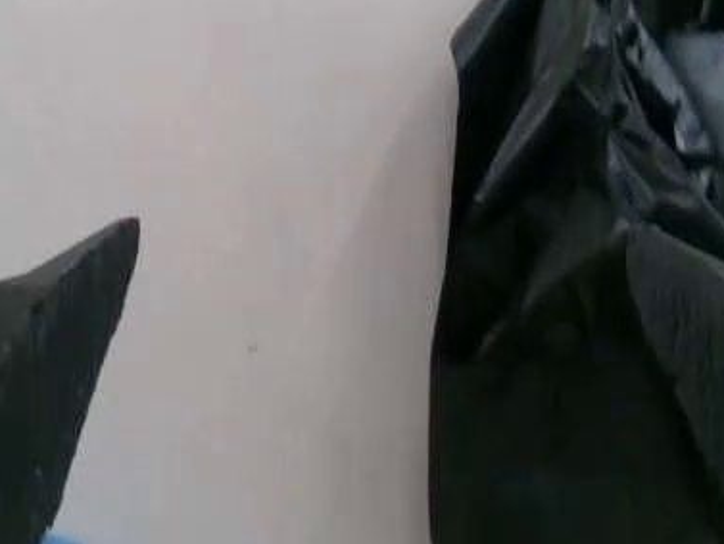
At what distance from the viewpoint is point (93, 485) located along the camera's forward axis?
487 mm

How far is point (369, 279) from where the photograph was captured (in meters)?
0.503

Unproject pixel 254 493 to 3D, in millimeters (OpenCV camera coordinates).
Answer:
(-88, 134, 507)

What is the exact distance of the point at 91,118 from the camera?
45.7 centimetres

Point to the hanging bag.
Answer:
[621, 277]

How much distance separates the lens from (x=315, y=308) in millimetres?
499

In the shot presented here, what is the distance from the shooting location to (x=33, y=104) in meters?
0.449

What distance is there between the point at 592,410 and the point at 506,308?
0.108 meters

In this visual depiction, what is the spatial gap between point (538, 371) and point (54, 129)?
38.9 centimetres

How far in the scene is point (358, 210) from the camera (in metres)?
0.496

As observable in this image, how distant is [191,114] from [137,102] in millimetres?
41

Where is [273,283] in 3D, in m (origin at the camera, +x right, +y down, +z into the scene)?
(-0.071, 0.007, 0.492)

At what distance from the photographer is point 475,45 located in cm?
42.3

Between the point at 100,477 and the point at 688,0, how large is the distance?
525 mm

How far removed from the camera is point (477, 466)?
0.462 meters
